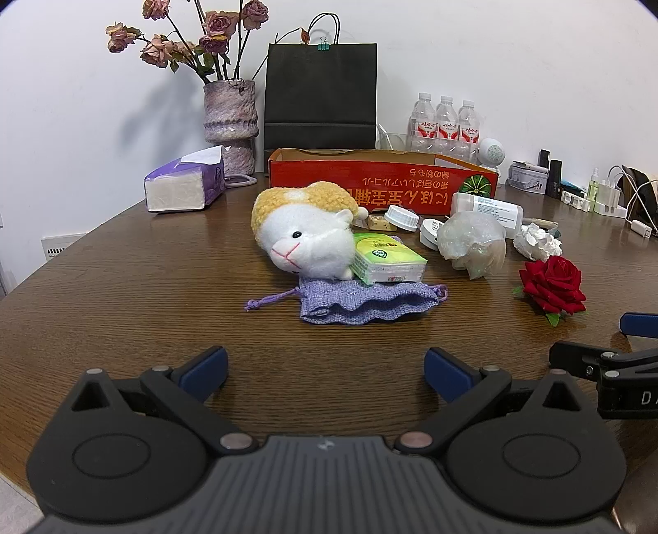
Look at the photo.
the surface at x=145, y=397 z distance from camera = 7.9 centimetres
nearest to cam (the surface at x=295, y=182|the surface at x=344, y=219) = the surface at x=344, y=219
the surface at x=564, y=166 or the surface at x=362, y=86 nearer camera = the surface at x=362, y=86
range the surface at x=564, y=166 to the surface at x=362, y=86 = 73.3 centimetres
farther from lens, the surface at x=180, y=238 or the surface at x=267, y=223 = the surface at x=180, y=238
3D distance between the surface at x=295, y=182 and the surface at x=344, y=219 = 16.9 centimetres
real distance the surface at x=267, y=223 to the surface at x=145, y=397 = 17.3 centimetres
